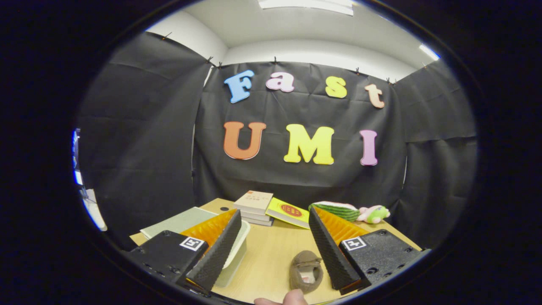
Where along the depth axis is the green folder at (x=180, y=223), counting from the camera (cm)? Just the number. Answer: 29.6
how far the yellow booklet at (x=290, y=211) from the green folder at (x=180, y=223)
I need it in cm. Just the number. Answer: 51.8
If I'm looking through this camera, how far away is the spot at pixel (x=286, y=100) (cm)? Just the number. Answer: 93.0
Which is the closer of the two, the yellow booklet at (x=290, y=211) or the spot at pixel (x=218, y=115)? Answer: yellow booklet at (x=290, y=211)
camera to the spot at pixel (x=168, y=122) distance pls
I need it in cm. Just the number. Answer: 71.9
